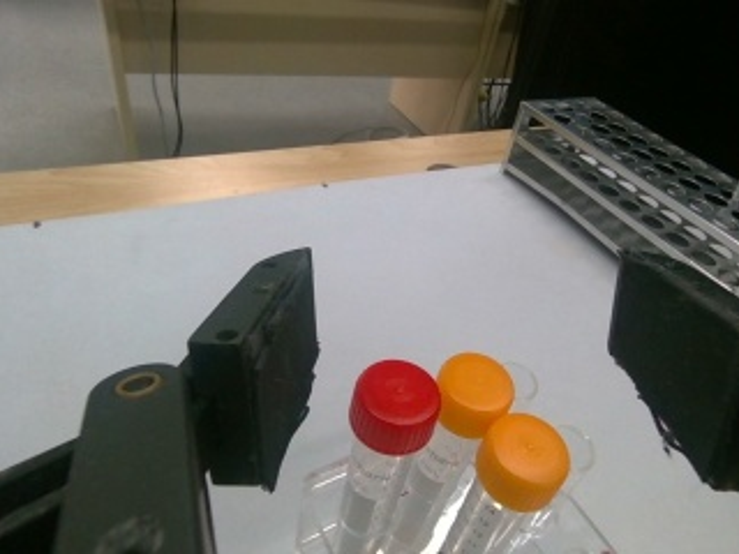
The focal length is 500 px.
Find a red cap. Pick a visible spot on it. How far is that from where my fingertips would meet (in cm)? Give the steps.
Where the fingertips would meet: pixel (457, 286), depth ≈ 11.2 cm
Red cap: pixel (393, 409), depth ≈ 11.4 cm
Ahead = object depth − fingertip depth = 11.4 − 11.2 = 0.2 cm
Right of the fingertips ≈ -1.4 cm
Down from the fingertips ≈ 2.8 cm
Straight-line distance = √(ahead² + right² + down²) = √(0.2² + (-1.4)² + 2.8²) = 3.1 cm
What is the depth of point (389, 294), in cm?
33.3
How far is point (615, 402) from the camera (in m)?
0.30
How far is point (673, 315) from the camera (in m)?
0.09
